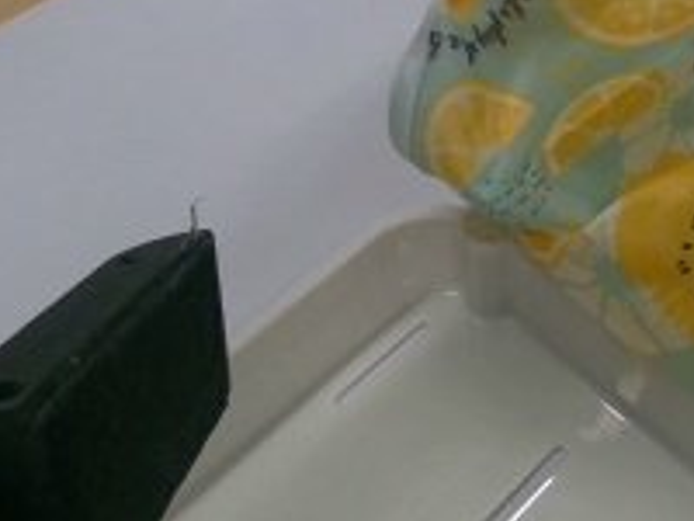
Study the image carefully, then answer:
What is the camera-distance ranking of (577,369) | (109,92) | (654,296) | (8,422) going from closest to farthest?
(8,422) → (654,296) → (577,369) → (109,92)

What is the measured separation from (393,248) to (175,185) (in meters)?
0.105

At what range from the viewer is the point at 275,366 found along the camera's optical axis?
211 mm

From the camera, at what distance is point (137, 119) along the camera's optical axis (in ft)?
1.008

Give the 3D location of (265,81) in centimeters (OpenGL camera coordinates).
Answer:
(-3.1, 7.1, -30.6)

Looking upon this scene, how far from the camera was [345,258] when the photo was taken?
206mm

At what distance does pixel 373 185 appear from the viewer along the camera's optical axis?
266 millimetres

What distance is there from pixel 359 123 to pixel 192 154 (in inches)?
2.47

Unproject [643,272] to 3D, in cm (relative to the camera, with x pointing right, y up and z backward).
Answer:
(6.4, -0.3, -15.6)

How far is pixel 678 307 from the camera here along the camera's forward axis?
0.510 feet

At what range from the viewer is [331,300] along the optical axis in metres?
0.211

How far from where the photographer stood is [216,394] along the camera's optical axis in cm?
9.6

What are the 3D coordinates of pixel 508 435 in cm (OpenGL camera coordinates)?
(4.5, -4.8, -20.6)

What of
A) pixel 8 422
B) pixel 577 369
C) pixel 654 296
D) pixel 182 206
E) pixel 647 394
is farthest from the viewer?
pixel 182 206

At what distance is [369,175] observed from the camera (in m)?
0.269

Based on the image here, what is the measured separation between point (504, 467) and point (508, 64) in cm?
10.6

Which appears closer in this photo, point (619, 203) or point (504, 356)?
point (619, 203)

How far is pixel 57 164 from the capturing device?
30.2cm

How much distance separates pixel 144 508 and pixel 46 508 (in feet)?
0.051

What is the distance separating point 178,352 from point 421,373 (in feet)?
0.466

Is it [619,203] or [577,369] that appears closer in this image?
[619,203]

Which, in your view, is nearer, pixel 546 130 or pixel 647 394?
pixel 546 130

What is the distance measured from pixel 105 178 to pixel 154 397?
0.225m
